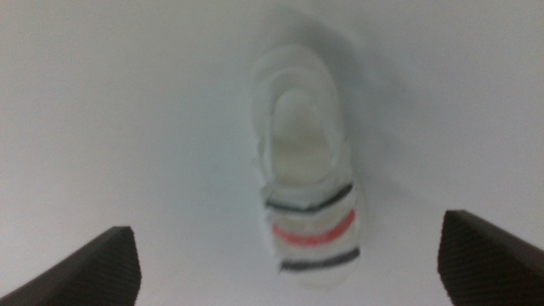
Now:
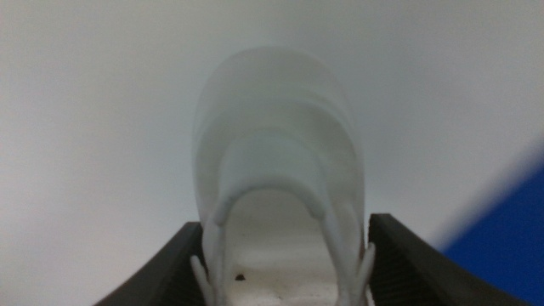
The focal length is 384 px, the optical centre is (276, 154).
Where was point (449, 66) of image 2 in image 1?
out of view
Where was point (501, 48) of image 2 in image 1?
out of view
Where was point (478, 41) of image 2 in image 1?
out of view
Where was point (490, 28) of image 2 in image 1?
out of view
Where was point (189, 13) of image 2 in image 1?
[462, 172]
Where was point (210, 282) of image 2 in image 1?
on the gripper
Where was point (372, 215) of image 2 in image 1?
on the gripper
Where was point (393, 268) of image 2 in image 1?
on the gripper
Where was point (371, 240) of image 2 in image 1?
on the gripper
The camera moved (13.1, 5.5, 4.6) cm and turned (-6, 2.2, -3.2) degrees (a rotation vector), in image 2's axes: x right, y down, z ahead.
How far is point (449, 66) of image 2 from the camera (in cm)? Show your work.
Same point in image 1: out of view, so can't triangulate
Depth by eye ≈ 17.9 cm
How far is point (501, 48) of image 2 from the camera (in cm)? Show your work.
Same point in image 1: out of view, so can't triangulate
Depth by eye ≈ 17.6 cm
